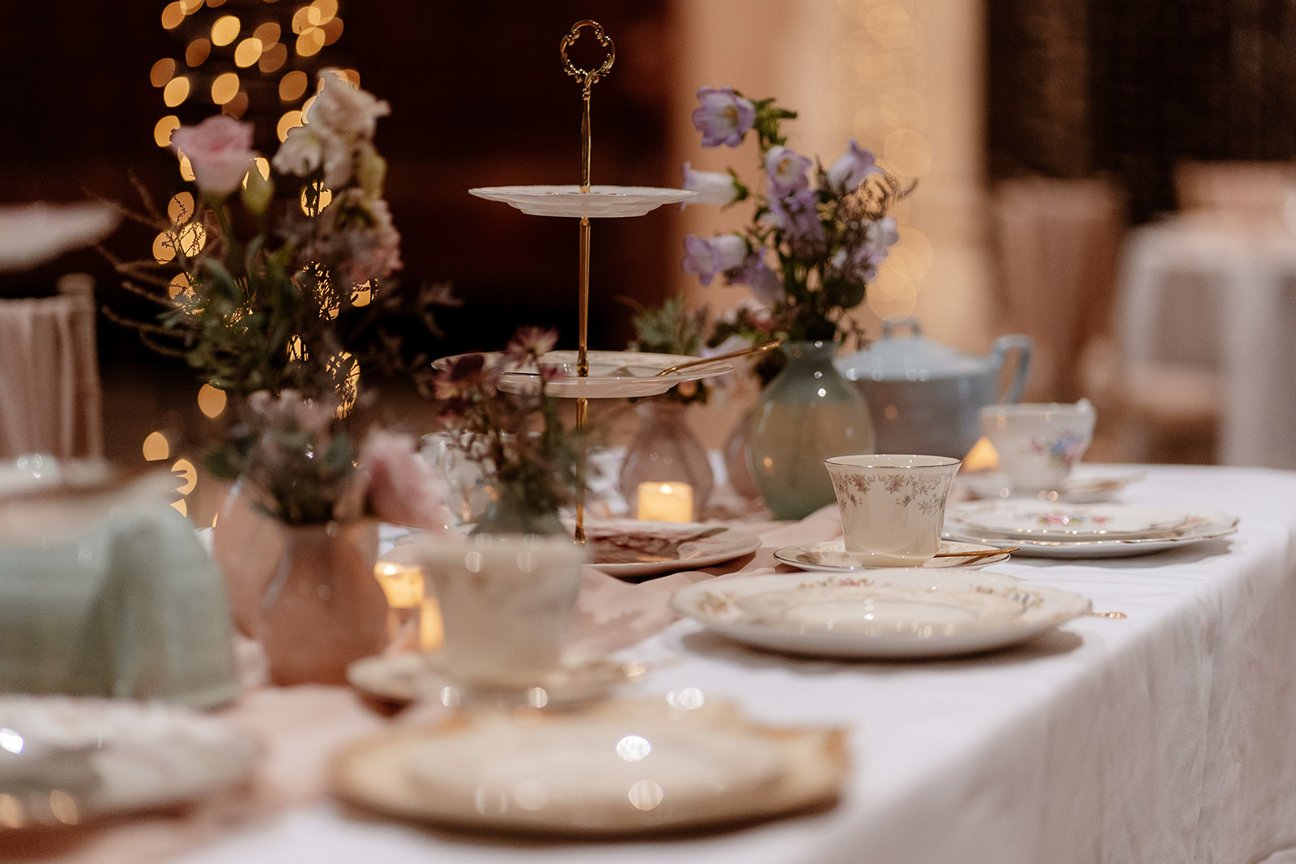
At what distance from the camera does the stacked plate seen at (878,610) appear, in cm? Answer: ~120.1 cm
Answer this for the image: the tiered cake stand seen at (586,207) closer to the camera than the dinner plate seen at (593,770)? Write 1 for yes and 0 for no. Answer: 0
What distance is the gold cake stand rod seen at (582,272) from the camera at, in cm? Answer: ~143.6 cm
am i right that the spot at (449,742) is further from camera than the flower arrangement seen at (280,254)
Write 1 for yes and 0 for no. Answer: 0
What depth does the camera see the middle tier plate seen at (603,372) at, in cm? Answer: ~147.4 cm
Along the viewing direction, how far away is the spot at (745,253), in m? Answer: ~1.680 m
